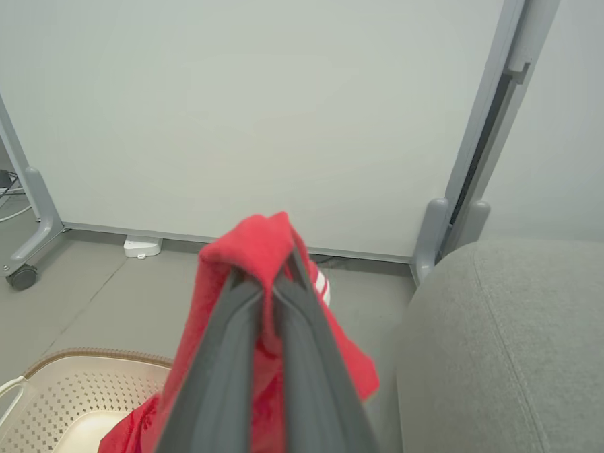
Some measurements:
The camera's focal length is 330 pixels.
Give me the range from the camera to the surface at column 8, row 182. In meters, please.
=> 1.061 m.
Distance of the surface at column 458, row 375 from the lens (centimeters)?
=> 31.8 cm.
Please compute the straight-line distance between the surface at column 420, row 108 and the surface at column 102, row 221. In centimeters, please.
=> 78.5 cm.
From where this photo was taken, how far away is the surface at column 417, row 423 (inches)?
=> 14.8 in.
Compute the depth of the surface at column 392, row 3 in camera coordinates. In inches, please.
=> 19.7 in.
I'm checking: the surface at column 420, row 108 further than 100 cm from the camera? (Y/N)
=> N.
